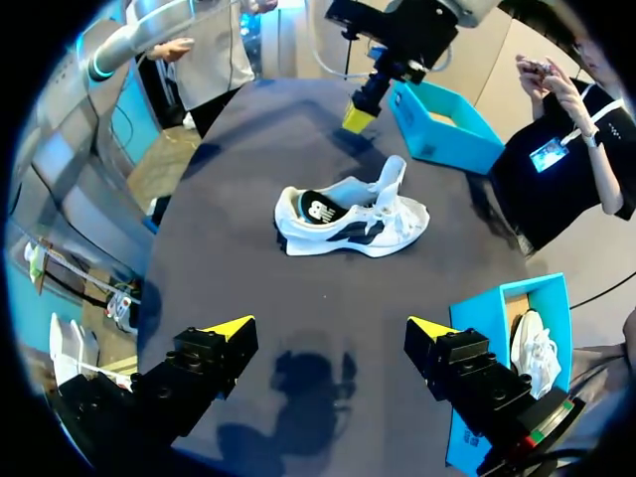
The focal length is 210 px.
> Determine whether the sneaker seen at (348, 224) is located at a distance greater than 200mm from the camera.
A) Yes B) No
A) Yes
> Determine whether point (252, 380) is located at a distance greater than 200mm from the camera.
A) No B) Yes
B) Yes
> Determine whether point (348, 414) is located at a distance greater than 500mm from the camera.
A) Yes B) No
B) No
